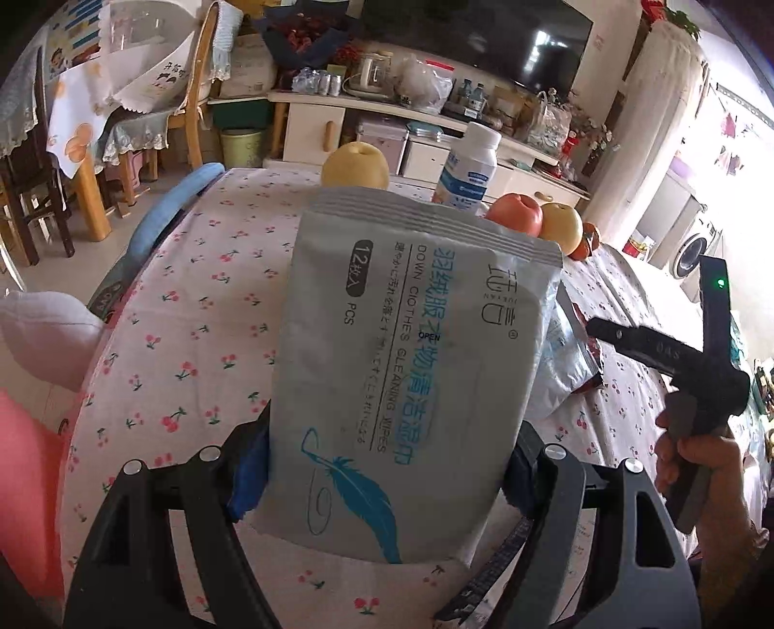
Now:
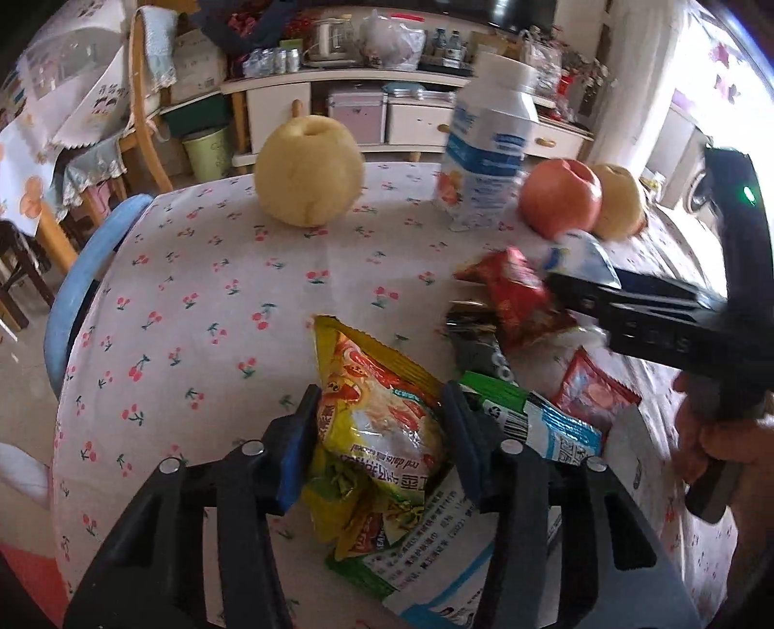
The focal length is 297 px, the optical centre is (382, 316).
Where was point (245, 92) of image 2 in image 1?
[288, 104]
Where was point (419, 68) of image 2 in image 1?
[442, 113]
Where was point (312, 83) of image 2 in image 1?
[347, 110]
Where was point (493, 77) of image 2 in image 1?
[472, 137]
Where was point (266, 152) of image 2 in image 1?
[333, 159]
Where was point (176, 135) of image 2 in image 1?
[217, 127]
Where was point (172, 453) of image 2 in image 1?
[250, 297]
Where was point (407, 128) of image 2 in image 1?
[421, 165]
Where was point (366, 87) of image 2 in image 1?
[393, 122]
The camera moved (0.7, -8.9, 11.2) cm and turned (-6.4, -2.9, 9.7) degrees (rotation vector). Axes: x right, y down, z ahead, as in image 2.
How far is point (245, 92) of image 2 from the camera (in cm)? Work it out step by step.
Same point in image 1: (288, 104)
Lens distortion: too large to triangulate
Estimated depth ≈ 79.1 cm
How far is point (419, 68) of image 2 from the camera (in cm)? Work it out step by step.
Same point in image 1: (442, 113)
Lens distortion: too large to triangulate
Estimated depth ≈ 88.5 cm
